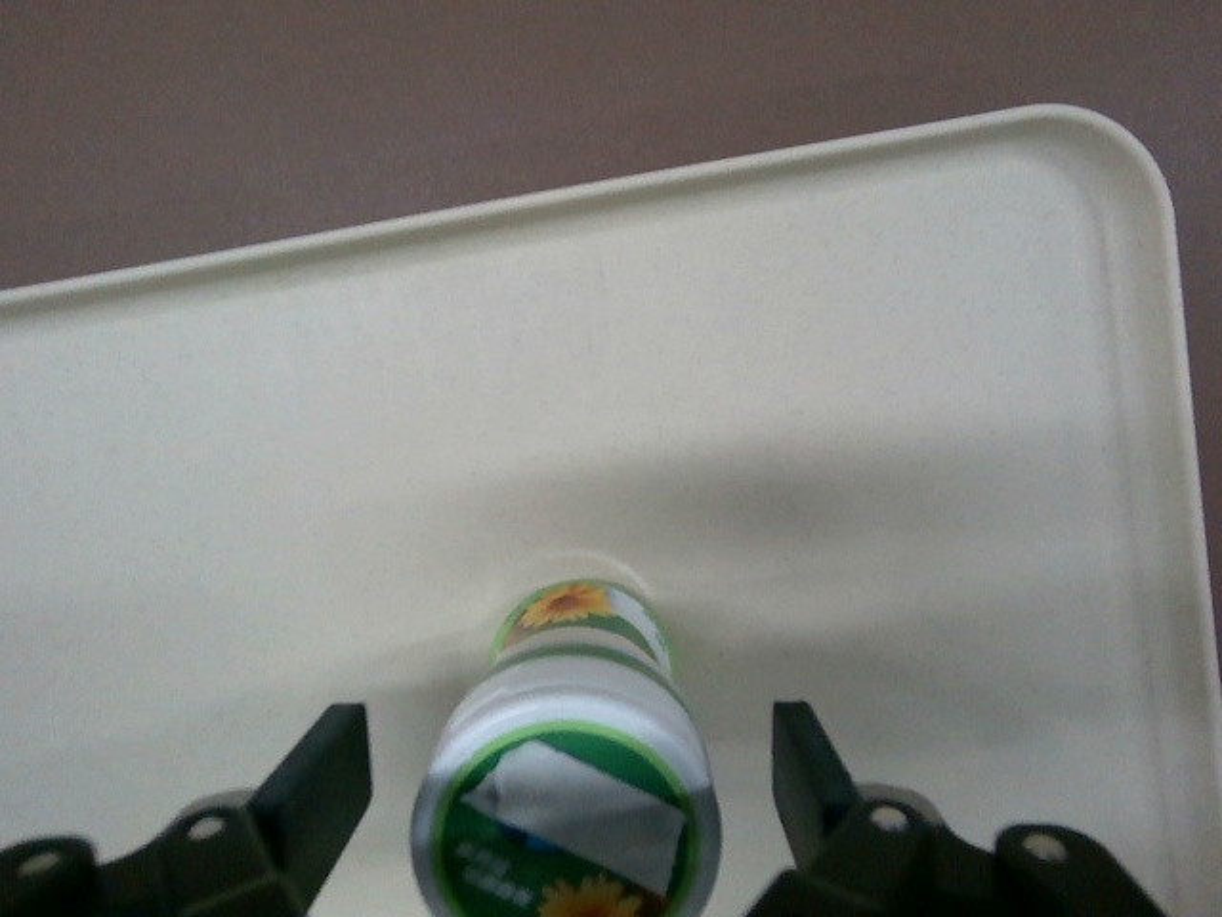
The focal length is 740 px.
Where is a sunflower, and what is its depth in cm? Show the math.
Pixel: (575, 600)
Edge pixels: (525, 610), (606, 597)
Apparent size = sqrt((606 - 525)^2 + (610 - 597)^2) = 82 px
Real size: about 2.1 cm
Distance = focal length * real size / apparent size = 740 * 2.1 / 82 = 19.0 cm
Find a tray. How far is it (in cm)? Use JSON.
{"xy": [850, 390], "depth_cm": 20.4}
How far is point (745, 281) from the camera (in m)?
0.201
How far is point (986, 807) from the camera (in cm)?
21.6
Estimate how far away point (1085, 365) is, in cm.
20.5
